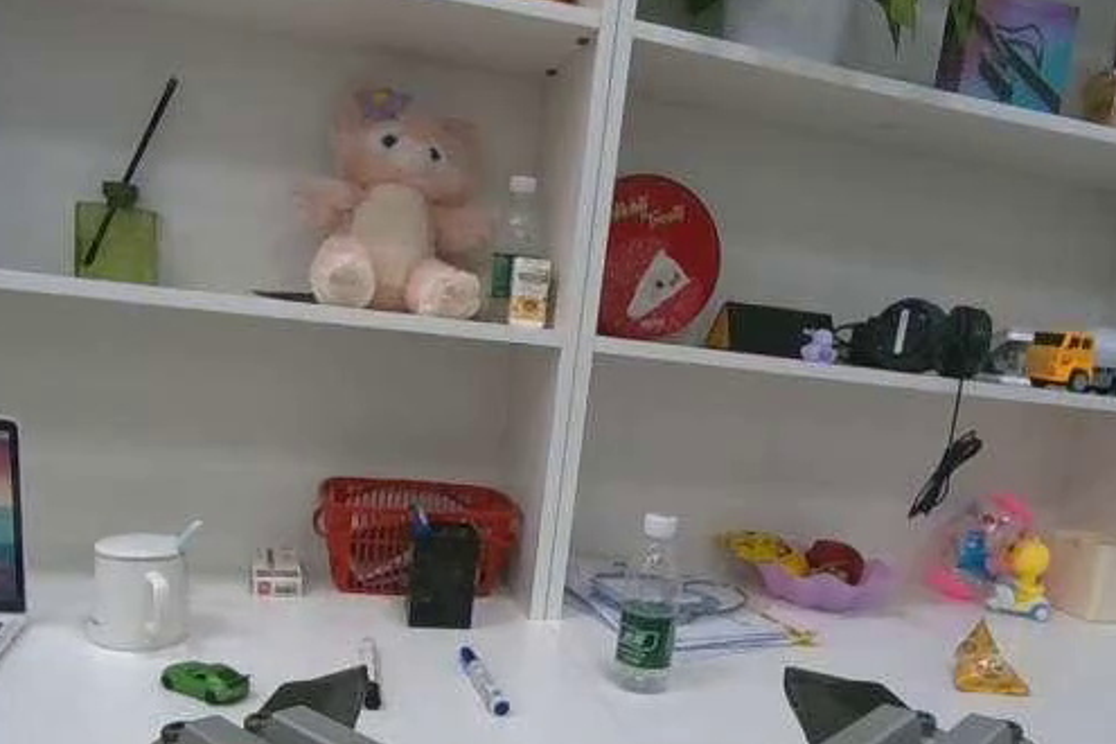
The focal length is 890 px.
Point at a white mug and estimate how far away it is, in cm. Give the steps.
Location: (143, 587)
Edges: (137, 535), (137, 650)
Apparent size = 650 - 535 = 115 px
Real size ≈ 11.1 cm
Distance from the camera = focal length × real size / apparent size = 890 × 11.1 / 115 = 85.9 cm
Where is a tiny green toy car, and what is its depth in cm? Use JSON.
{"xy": [217, 684], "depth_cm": 75.4}
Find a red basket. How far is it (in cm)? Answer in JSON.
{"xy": [361, 515], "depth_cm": 103.8}
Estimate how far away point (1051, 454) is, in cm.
149.7
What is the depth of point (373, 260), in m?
1.040
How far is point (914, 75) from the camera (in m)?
1.237
